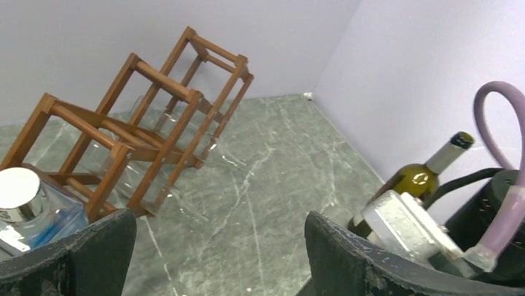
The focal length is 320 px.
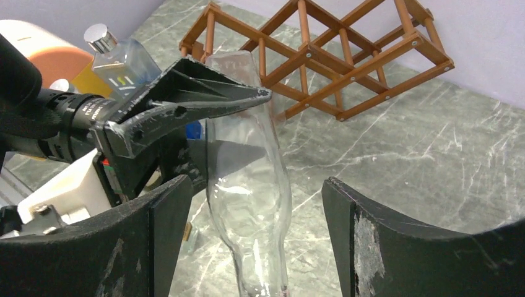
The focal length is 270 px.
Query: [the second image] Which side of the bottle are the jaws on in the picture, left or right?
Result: Right.
